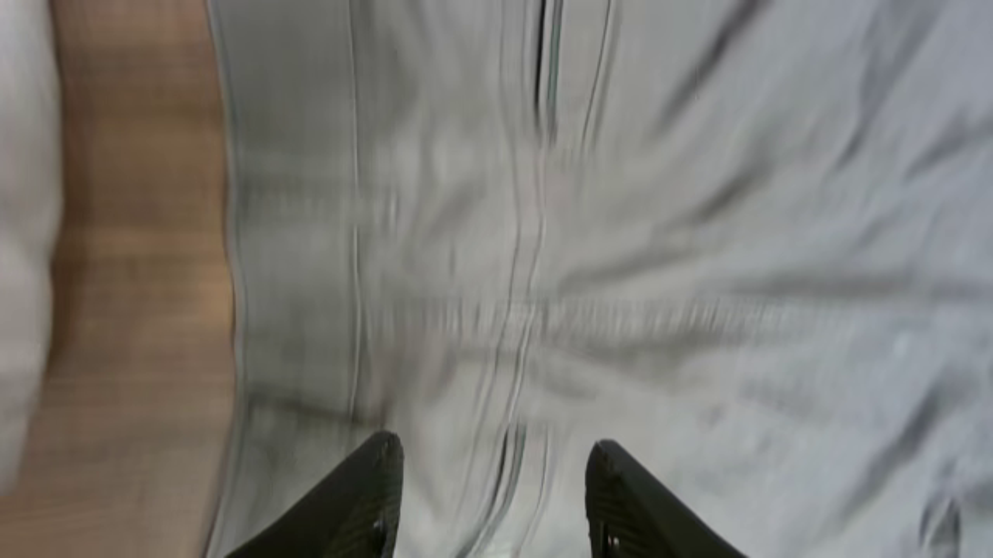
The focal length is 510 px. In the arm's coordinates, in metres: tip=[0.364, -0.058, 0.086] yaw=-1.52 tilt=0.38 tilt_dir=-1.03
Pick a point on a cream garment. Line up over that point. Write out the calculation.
Cream garment: pixel (28, 78)
Where the gripper would land: (407, 302)
Gap right in the image ≈ -0.090 m
Gap up in the image ≈ 0.072 m
Image right, in the arm's axes = (cos(yaw), sin(yaw)) = (cos(-1.52), sin(-1.52)) = (0.051, -0.999)
Image up, in the arm's axes = (-sin(yaw), cos(yaw)) = (0.999, 0.051)
Move = gap right × image right + gap up × image up = -0.090 × (0.051, -0.999) + 0.072 × (0.999, 0.051) = (0.067, 0.094) m
Goal = tip + move = (0.364, -0.058) + (0.067, 0.094) = (0.431, 0.036) m
Distance to move = √(0.067² + 0.094²) = 0.115 m
Already lined up (within 0.02 m)? 0.115 ≥ 0.02, so no
